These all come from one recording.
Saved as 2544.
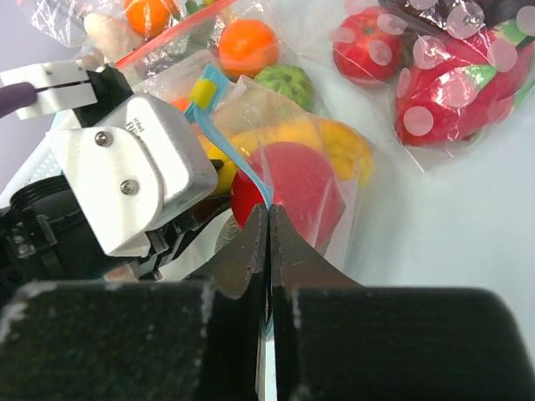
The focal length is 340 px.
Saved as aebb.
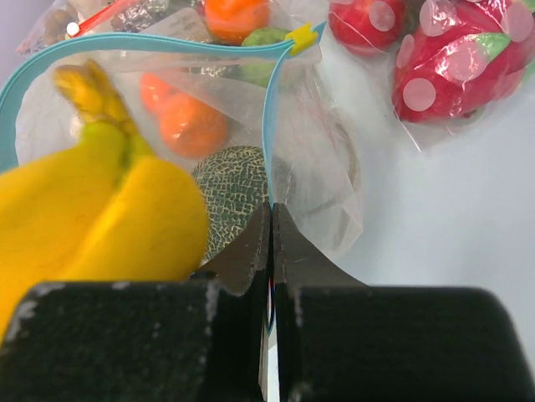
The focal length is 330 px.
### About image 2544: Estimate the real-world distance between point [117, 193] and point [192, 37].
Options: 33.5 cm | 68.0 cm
33.5 cm

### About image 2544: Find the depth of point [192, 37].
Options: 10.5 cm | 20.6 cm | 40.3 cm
40.3 cm

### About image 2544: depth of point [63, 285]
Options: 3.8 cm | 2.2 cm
3.8 cm

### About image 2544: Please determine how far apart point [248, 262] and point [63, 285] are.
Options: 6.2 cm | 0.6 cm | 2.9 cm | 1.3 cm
6.2 cm

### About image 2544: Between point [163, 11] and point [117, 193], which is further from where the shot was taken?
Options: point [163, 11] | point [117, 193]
point [163, 11]

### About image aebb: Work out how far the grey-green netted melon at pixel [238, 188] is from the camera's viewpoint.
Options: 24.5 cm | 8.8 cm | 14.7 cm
24.5 cm

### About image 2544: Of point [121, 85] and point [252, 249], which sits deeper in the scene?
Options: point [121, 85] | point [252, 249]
point [121, 85]

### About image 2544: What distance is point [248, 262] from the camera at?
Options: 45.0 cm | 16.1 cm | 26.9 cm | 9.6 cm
9.6 cm

